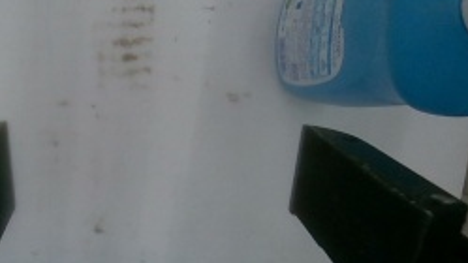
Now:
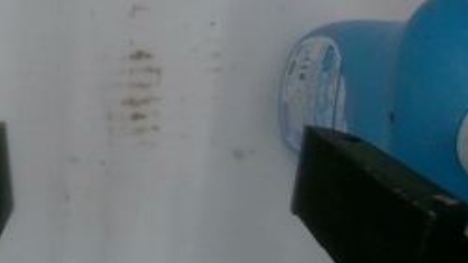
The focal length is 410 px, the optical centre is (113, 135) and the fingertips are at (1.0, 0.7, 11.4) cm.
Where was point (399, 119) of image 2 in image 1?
out of view
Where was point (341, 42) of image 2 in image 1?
out of view
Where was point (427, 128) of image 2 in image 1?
out of view
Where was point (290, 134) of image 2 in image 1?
[285, 72]
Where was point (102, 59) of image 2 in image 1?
out of view
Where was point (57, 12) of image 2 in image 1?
out of view
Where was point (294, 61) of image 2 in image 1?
out of view
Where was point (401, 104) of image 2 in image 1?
out of view
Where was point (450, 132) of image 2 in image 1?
out of view
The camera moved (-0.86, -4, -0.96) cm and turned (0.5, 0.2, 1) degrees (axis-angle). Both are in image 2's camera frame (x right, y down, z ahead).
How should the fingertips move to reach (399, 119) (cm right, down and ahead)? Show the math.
Same point in image 1: out of view, so can't triangulate
Estimated depth ≈ 13.9 cm
Right of the camera = (x - centre x) · depth / focal length = (399 - 113) · 13.9 / 410 = 9.7 cm
Down from the camera = (y - centre y) · depth / focal length = (119 - 135) · 13.9 / 410 = -0.5 cm
Offset = (right, down, depth) - fingertips = (9.7, -0.5, 13.9) - (1.0, 0.7, 11.4) = (8.7, -1.2, 2.5) cm
Between the fingers? no
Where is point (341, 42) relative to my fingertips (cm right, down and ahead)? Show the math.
Same point in image 1: out of view, so can't triangulate
Estimated depth ≈ 20.6 cm
Right of the camera ≈ 11.6 cm
Down from the camera ≈ -4.8 cm
Offset = (right, down, depth) - fingertips = (11.6, -4.8, 20.6) - (1.0, 0.7, 11.4) = (10.6, -5.5, 9.2) cm
Between the fingers? no
